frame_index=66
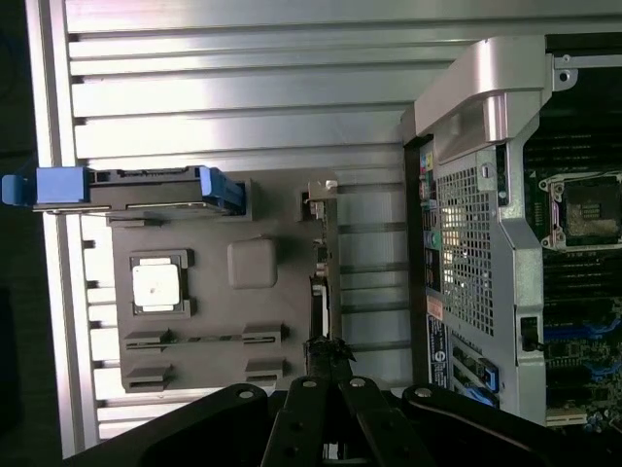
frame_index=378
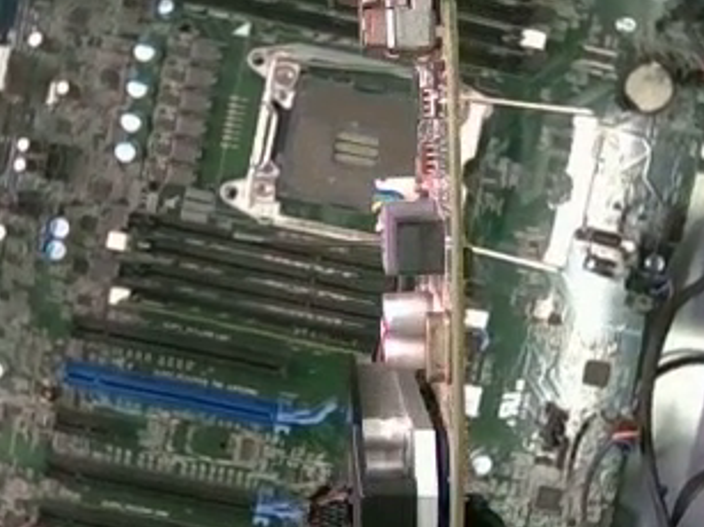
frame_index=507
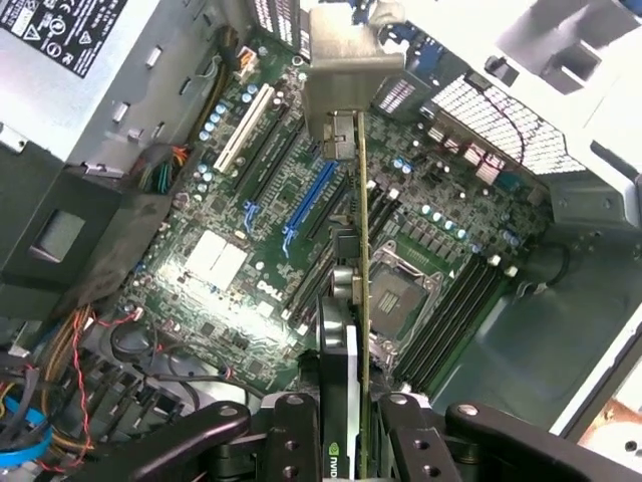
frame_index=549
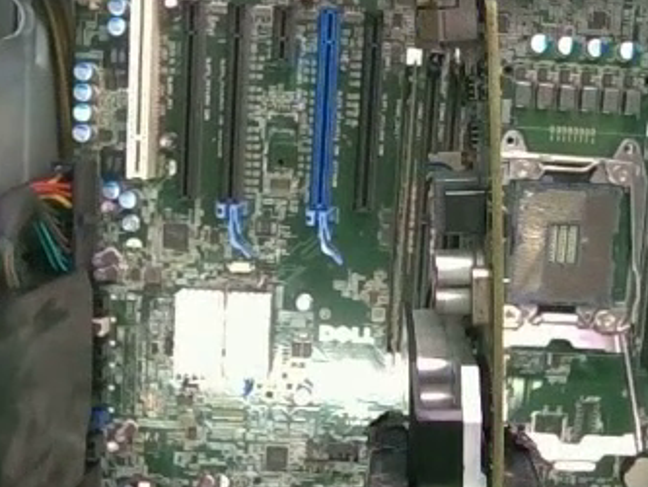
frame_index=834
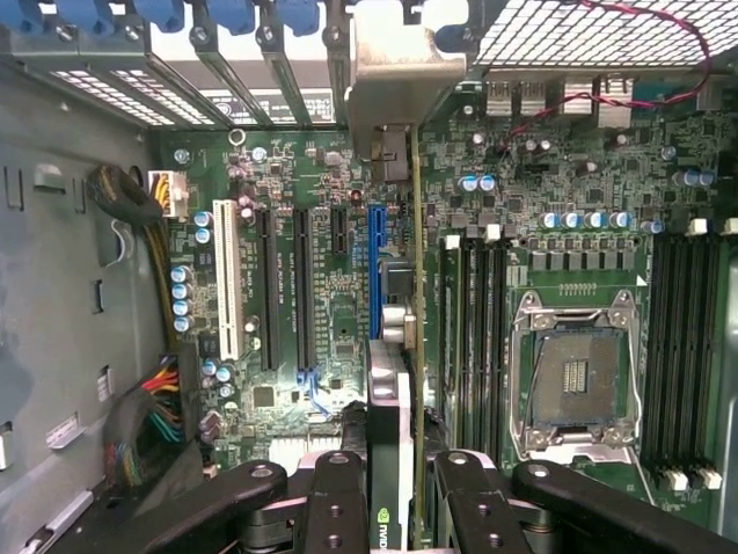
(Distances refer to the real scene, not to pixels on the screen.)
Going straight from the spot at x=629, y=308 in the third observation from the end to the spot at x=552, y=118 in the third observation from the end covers 12.6 centimeters.
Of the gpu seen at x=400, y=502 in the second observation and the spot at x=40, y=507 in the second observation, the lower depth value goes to the gpu seen at x=400, y=502 in the second observation.
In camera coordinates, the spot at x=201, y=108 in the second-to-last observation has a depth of 35.7 centimeters.
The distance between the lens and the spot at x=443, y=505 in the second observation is 12.7 centimeters.
